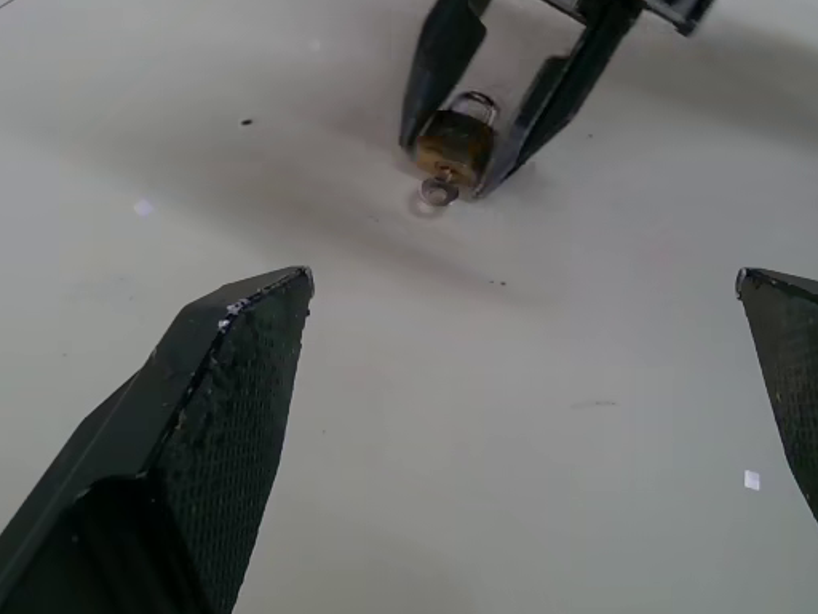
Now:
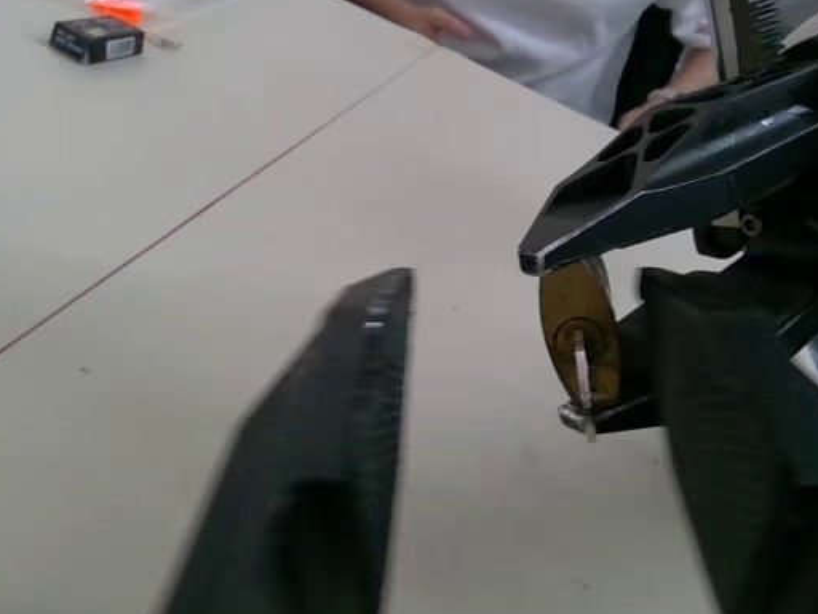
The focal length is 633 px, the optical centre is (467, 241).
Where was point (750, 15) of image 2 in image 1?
moved
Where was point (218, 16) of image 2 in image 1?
out of view
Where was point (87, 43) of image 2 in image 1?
out of view
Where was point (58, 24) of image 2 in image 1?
out of view
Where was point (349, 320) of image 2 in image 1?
on the gripper
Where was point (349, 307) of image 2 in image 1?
on the gripper
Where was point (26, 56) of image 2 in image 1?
out of view
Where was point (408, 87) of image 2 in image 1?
out of view
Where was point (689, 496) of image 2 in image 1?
on the gripper
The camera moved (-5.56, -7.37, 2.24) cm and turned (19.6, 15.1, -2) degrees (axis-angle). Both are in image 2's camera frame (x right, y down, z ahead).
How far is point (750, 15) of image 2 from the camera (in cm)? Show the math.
In image 1: it moved, so can't triangulate
Estimated depth: about 12.3 cm
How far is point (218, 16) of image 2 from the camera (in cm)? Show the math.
In image 1: out of view, so can't triangulate
Estimated depth: about 51.3 cm
